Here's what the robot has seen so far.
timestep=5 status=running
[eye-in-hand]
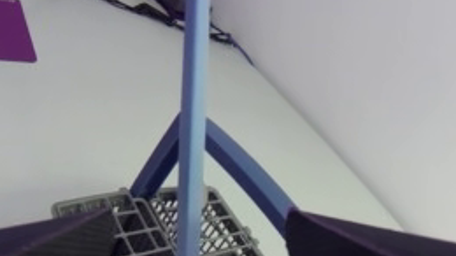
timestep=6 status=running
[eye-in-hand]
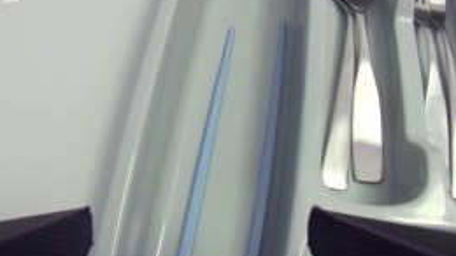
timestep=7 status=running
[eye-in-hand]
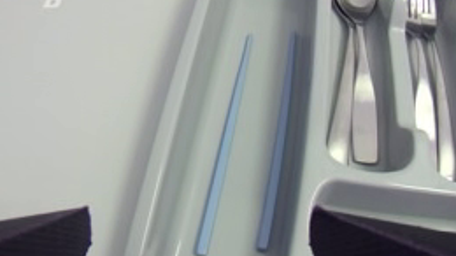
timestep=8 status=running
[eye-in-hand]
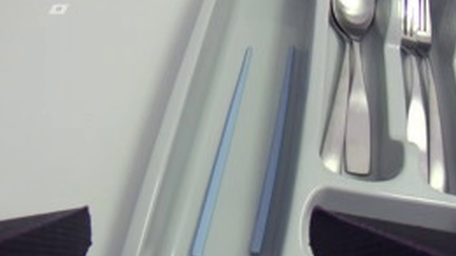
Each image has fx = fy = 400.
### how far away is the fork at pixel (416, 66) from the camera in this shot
That's 31.3 cm.

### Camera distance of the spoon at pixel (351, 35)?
Approximately 33.3 cm.

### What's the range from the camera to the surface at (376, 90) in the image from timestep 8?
About 29.9 cm from the camera.

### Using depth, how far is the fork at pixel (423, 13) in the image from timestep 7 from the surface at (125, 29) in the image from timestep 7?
I get 26.5 cm.

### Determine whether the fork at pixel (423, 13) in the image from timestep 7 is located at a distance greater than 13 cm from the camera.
yes

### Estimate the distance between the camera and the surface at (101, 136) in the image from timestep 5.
Maybe 51.9 cm.

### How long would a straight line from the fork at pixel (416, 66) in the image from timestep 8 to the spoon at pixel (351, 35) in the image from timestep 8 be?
Close to 6.3 cm.

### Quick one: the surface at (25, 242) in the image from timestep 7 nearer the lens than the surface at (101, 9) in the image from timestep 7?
yes

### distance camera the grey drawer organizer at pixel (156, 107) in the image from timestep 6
20.0 cm.

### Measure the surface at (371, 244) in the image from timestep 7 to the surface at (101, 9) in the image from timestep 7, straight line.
33.1 cm

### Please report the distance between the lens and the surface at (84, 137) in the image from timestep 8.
Depth: 28.5 cm.

